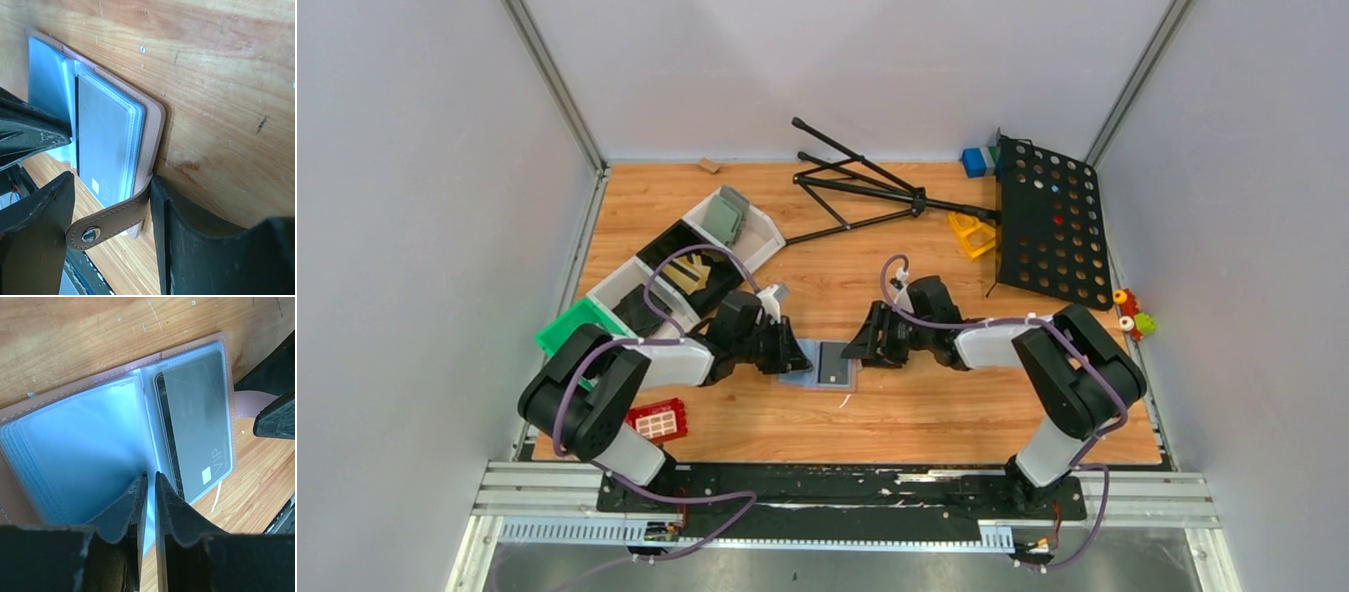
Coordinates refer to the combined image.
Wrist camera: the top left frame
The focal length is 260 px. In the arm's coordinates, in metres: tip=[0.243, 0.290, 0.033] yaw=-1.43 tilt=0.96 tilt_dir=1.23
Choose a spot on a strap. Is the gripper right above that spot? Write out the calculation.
Strap: at (110, 217)
Spot straight below the gripper: (129, 170)
Error right in the image ≈ 0.020 m (as if seen from straight overhead; perspective puts the point's pixel left of the landing spot)
Error up in the image ≈ -0.006 m
Image right, in the arm's axes = (cos(yaw), sin(yaw)) = (cos(-1.43), sin(-1.43)) = (0.140, -0.990)
Image up, in the arm's axes = (-sin(yaw), cos(yaw)) = (0.990, 0.140)
Move = error right * image right + error up * image up = 0.020 * (0.140, -0.990) + (-0.006) * (0.990, 0.140) = (-0.003, -0.021) m
New position = tip + move = (0.243, 0.290) + (-0.003, -0.021) = (0.240, 0.269) m
Distance to move = sqrt((-0.003)^2 + (-0.021)^2) = 0.021 m
Lined up (within 0.02 m)? 0.021 >= 0.02, so no
